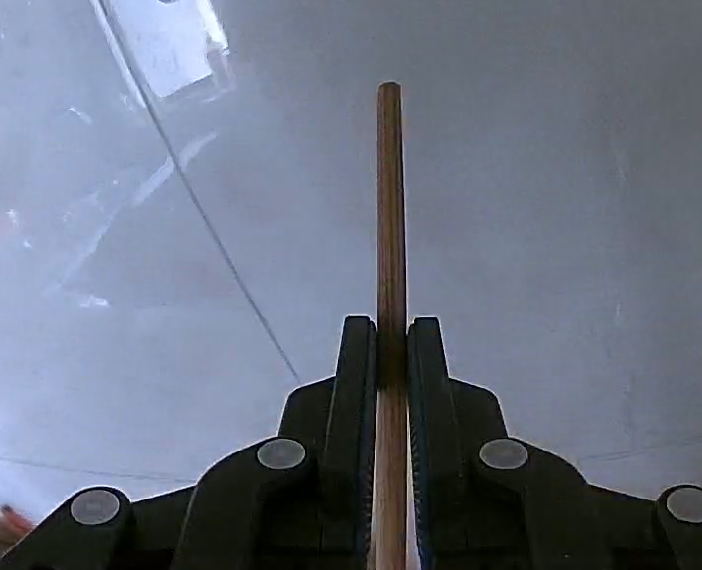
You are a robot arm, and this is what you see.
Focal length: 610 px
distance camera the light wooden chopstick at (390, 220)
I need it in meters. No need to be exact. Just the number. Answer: 0.11
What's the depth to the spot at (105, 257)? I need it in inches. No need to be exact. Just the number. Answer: 10
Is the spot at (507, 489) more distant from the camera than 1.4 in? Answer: yes
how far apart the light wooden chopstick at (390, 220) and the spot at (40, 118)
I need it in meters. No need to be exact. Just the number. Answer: 0.19
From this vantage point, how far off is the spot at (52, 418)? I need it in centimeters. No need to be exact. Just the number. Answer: 37
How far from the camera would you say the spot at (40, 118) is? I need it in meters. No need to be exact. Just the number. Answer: 0.23
